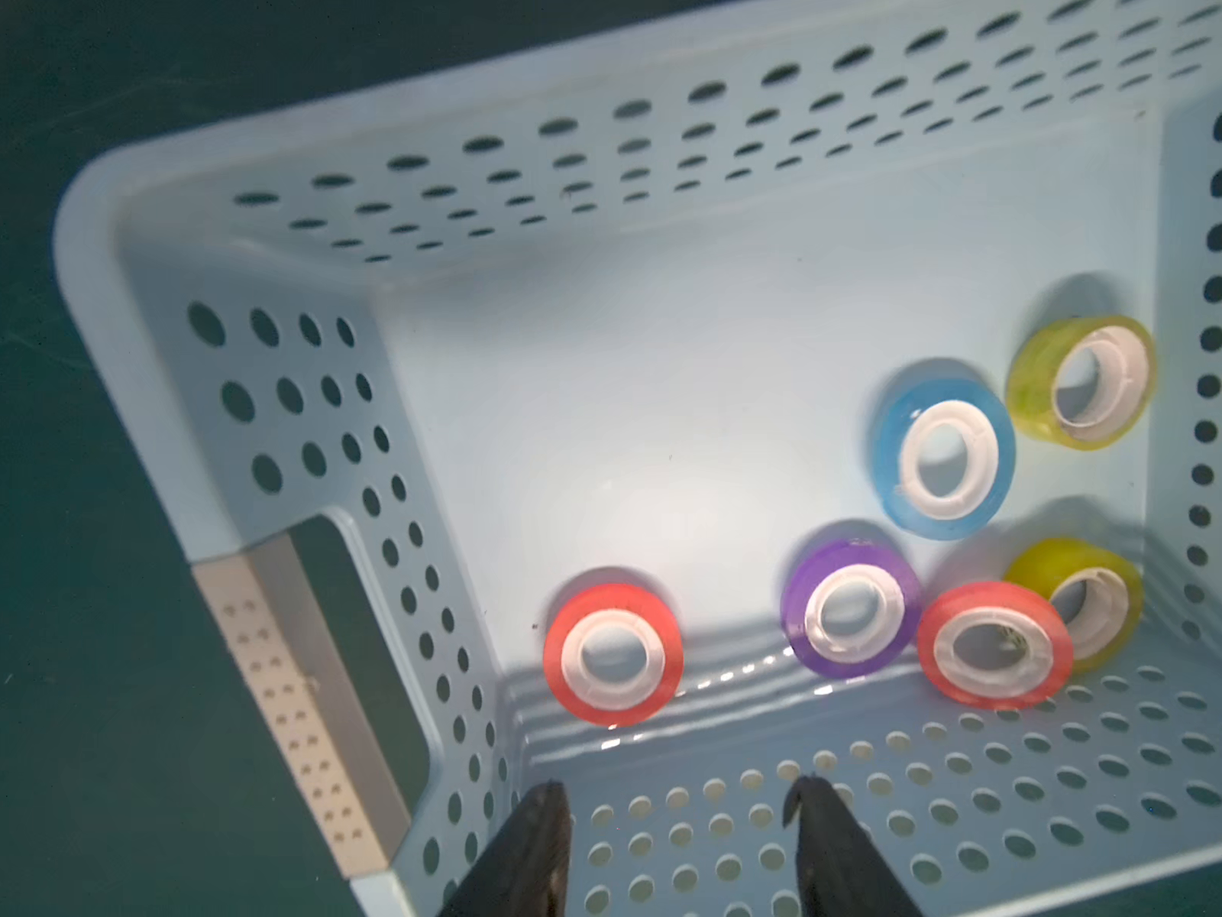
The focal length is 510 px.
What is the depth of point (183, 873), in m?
0.22
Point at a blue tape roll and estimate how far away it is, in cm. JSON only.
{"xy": [940, 403], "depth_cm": 18.2}
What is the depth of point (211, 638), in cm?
19.5
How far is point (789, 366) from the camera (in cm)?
18.3
